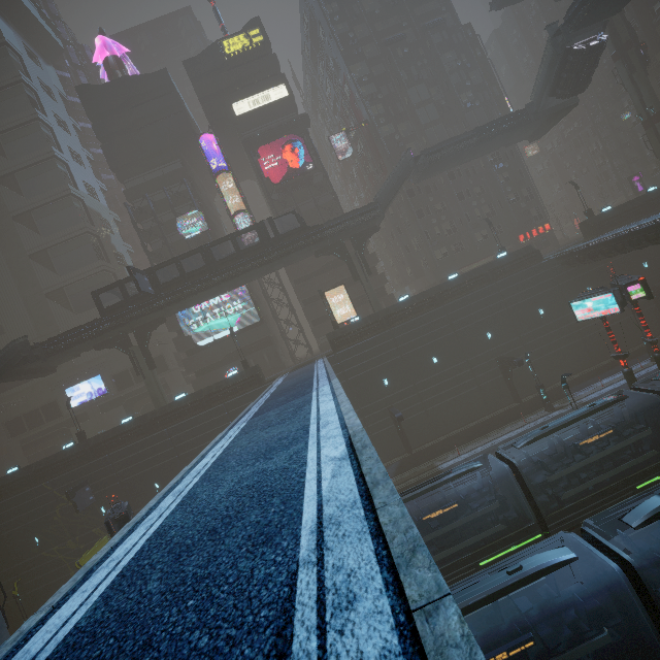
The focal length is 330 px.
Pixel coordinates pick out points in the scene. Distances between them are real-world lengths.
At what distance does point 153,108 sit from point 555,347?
186ft

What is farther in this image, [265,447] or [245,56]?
[245,56]

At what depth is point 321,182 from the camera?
45.2 metres

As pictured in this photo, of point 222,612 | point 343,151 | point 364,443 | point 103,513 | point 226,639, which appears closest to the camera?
point 226,639

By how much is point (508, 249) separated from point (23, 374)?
195 feet

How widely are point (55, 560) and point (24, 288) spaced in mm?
36109

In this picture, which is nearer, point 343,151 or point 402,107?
point 402,107

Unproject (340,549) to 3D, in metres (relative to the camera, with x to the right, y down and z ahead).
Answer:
(0.10, 1.99, 2.99)

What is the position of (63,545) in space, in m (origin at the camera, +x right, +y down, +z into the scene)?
(-25.33, 20.43, 31.36)

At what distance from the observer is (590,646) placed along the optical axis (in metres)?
8.78

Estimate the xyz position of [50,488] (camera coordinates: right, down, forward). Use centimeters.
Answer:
(-2673, 1511, 3150)

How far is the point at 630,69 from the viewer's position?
126 feet

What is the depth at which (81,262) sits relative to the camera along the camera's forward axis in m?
47.7

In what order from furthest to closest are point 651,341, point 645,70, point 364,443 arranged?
point 645,70 → point 651,341 → point 364,443

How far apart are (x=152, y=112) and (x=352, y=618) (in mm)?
56721

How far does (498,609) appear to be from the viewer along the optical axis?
10.2 metres

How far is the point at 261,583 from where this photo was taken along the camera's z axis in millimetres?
3004

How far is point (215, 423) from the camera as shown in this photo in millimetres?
32250

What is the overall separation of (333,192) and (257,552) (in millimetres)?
44103

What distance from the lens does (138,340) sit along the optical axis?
35719mm

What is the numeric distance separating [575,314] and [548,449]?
33.2 feet

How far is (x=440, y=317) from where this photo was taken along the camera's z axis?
33.5 m

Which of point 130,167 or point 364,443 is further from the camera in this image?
point 130,167
